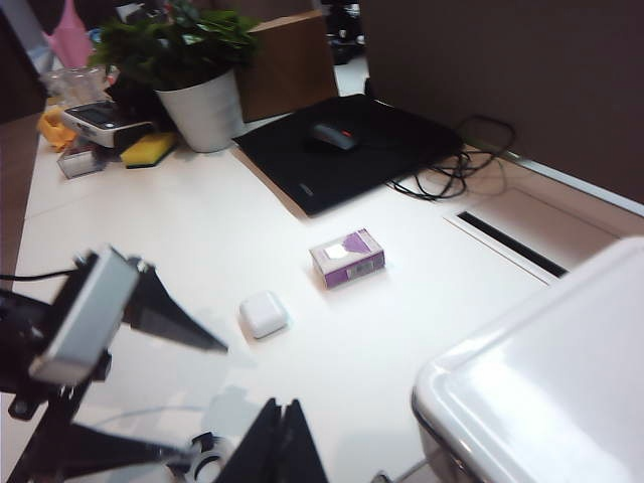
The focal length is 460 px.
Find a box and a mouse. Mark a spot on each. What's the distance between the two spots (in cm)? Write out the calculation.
Box: at (354, 256), depth ≈ 51.7 cm
Mouse: at (325, 133), depth ≈ 75.5 cm
Difference across the image ≈ 19.7 cm
Depth difference = 75.5 - 51.7 = 23.8 cm
Total distance = sqrt(difference across the image^2 + depth difference^2) = sqrt(19.7^2 + 23.8^2) = 30.9 cm
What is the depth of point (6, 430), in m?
0.452
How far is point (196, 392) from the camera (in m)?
0.442
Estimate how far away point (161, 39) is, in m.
0.810
